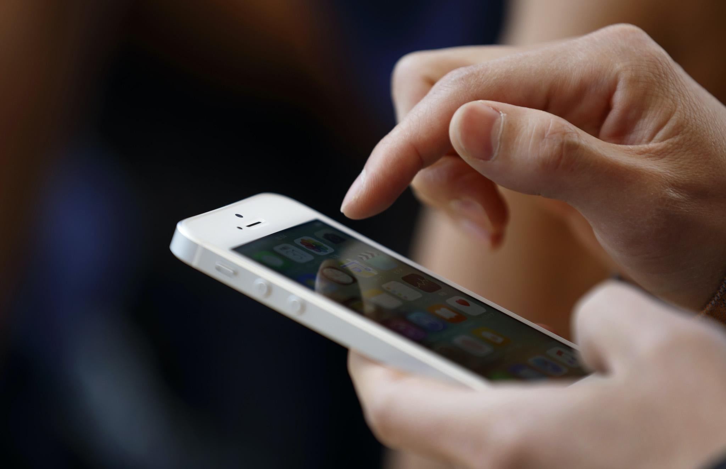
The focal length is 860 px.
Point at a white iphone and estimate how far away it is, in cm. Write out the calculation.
Location: (368, 295)
Opposite edges: (182, 220), (580, 377)
Size in the image = √((580 − 182)² + (377 − 220)²) = 428 px
Real size ≈ 10.5 cm
Distance = focal length × real size ÷ size in the image = 860 × 10.5 ÷ 428 = 21.1 cm
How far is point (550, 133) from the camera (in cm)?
19.8
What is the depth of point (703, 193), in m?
0.219
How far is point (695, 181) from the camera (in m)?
0.218
